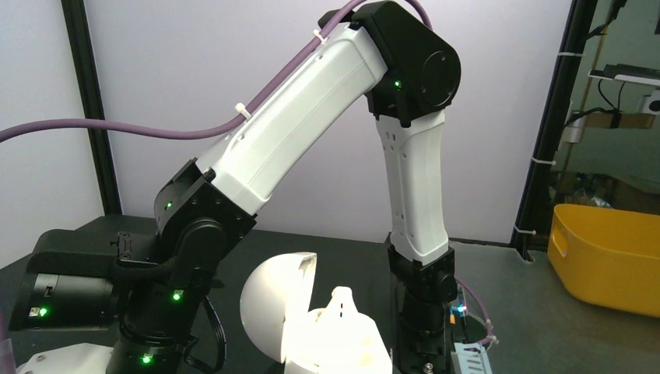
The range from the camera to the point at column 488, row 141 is 72 cm.
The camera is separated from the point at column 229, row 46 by 72 cm.
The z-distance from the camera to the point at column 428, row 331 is 47 cm.
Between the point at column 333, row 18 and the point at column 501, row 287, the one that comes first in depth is the point at column 333, row 18.
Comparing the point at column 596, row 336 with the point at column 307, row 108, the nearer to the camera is the point at column 307, row 108.
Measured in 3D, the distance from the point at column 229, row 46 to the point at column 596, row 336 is 85 cm.
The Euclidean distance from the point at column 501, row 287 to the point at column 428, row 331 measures 24 cm.
